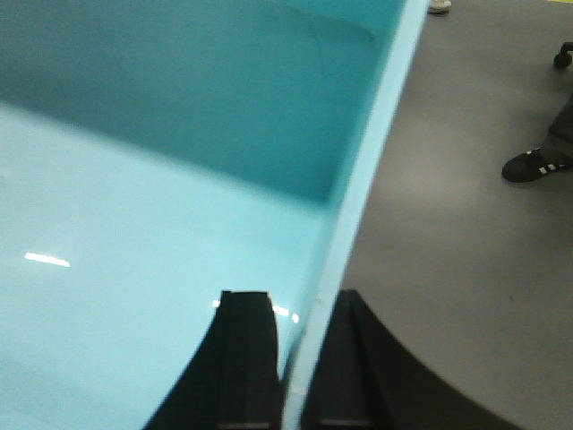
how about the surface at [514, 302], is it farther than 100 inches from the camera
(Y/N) N
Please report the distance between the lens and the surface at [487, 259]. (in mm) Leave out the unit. 1334
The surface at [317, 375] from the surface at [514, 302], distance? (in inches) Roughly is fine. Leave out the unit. 57
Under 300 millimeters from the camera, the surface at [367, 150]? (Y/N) Y
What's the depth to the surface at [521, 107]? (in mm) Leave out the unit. 1575
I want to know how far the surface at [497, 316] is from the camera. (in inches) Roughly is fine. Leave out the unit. 48
